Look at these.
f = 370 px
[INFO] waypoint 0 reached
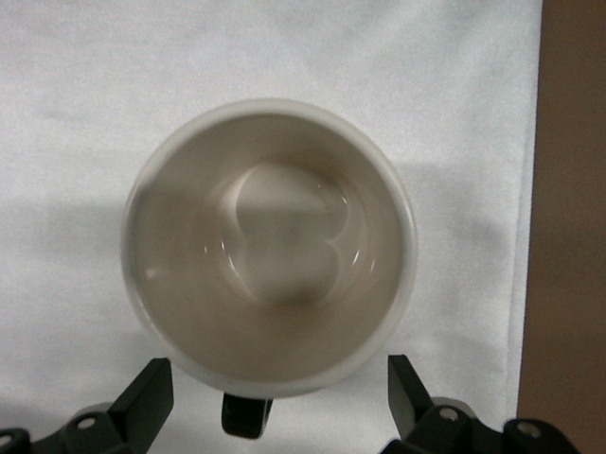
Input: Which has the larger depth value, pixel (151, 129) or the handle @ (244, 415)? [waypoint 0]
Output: Pixel (151, 129).
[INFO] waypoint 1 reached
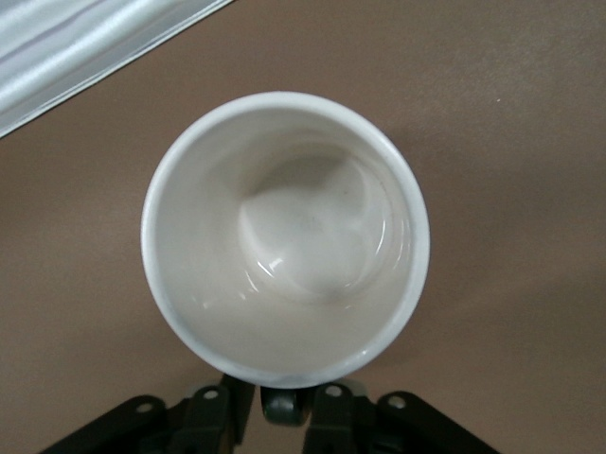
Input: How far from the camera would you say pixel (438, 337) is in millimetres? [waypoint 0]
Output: 189 mm.
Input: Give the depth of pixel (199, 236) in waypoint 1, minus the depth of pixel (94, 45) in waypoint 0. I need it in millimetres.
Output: -49 mm.
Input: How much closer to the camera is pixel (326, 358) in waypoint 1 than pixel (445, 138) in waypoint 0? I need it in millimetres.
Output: 67 mm.
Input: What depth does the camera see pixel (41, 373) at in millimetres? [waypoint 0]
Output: 203 mm.
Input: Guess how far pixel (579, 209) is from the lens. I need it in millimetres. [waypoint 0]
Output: 192 mm.
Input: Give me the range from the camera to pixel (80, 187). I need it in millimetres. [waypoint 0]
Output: 205 mm.
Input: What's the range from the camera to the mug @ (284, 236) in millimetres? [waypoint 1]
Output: 201 mm.
